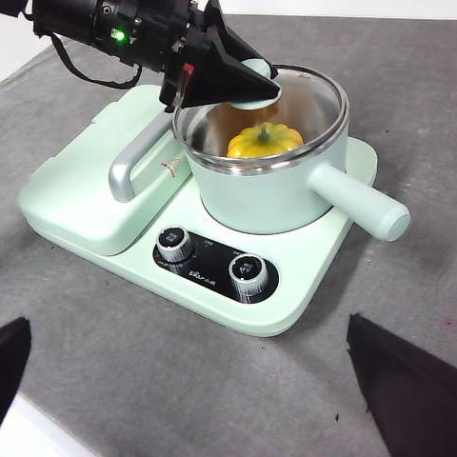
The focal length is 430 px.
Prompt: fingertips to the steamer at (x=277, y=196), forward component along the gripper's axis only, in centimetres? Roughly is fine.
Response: 26 centimetres

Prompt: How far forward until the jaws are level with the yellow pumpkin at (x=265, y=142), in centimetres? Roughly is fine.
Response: 32 centimetres

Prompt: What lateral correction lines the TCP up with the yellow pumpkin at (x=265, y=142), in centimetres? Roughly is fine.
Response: right: 8 centimetres

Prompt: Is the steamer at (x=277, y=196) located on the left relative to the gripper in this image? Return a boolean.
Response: false

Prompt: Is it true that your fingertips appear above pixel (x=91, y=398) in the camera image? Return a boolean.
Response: true

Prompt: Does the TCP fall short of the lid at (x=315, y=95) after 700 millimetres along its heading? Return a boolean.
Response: false

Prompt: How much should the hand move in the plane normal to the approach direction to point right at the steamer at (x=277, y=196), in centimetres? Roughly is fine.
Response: right: 8 centimetres, down: 4 centimetres

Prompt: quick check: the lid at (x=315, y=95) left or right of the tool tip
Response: right

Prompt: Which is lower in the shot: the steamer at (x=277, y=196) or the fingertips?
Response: the fingertips

